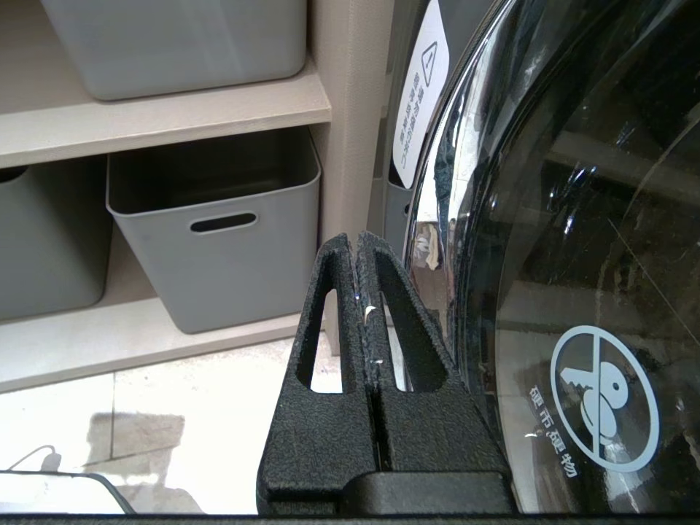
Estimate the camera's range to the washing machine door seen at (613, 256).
6.9 inches
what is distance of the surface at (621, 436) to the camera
6.9 inches
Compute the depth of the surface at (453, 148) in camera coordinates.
9.7 inches
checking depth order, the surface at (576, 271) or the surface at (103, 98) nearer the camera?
the surface at (576, 271)
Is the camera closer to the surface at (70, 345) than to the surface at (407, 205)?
no
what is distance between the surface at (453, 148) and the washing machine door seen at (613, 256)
3.9 inches
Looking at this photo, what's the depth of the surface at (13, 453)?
25.8 inches
